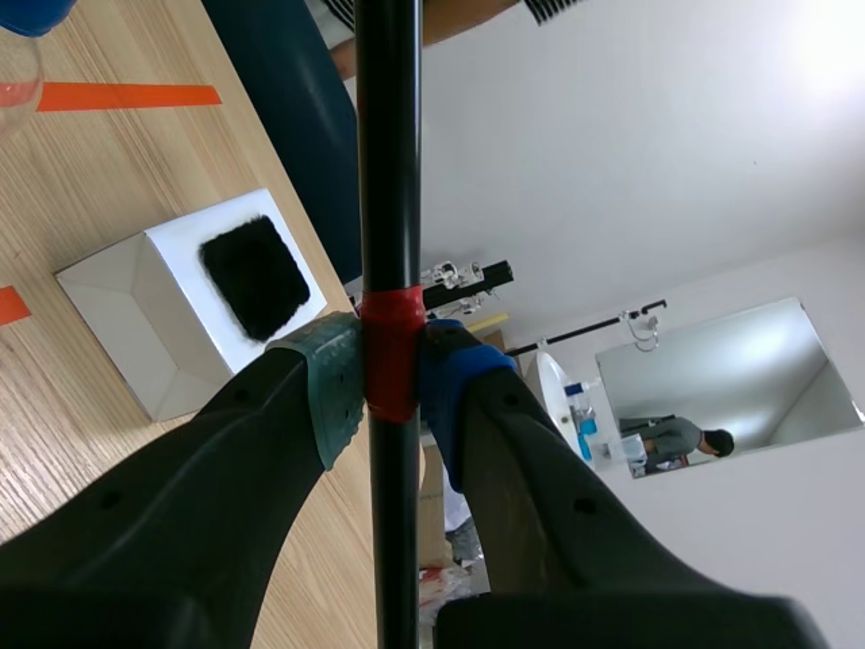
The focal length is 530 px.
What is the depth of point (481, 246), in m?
2.23
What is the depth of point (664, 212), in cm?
218.4
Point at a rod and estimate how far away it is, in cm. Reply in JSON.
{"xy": [385, 23], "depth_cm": 9.7}
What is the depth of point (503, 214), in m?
2.09
